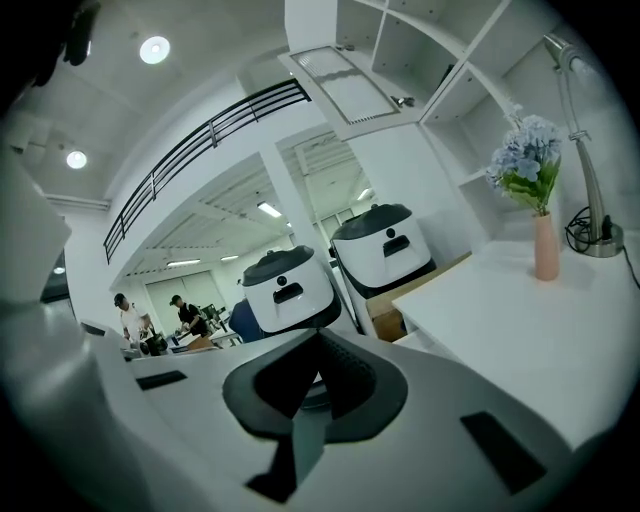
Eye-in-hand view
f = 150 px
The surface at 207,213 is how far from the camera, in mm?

2301 mm.

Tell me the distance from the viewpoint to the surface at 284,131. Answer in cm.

145.0 cm.

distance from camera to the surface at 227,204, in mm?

2597 mm.

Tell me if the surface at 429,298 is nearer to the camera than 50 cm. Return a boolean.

True

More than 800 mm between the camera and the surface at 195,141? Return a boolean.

True

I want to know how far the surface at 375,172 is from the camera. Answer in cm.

124.9 cm.

